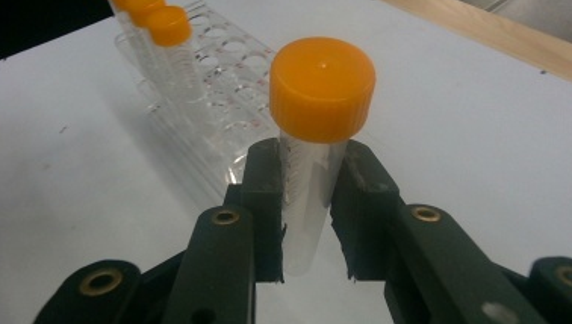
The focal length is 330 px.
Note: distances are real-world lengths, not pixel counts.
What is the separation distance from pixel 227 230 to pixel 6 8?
513mm

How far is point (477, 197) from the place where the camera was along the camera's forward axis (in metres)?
0.23

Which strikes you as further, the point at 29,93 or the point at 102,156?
the point at 29,93

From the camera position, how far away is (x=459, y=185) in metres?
0.24

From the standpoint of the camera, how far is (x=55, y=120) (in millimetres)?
292

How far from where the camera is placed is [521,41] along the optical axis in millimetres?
370

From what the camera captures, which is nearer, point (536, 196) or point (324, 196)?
point (324, 196)

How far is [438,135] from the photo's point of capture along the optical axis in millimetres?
266

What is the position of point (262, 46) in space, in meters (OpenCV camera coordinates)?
(-0.016, -0.081, 0.231)

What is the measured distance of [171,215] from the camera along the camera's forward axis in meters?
0.23

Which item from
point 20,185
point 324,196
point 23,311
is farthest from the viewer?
point 20,185

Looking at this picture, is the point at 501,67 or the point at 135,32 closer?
the point at 135,32

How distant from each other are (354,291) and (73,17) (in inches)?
19.70

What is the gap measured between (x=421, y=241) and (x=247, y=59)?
0.627 ft

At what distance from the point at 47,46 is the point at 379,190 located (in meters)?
0.43

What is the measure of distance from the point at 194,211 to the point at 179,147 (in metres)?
0.06

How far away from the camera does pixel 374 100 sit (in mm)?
293

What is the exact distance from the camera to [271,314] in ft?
0.62

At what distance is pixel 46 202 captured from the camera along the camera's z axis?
0.24 meters

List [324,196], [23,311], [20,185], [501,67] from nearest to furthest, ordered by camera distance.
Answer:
[324,196], [23,311], [20,185], [501,67]

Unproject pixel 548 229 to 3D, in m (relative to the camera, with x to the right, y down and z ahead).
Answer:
(0.172, 0.044, 0.214)

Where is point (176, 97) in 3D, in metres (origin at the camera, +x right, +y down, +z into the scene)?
(-0.069, -0.040, 0.205)
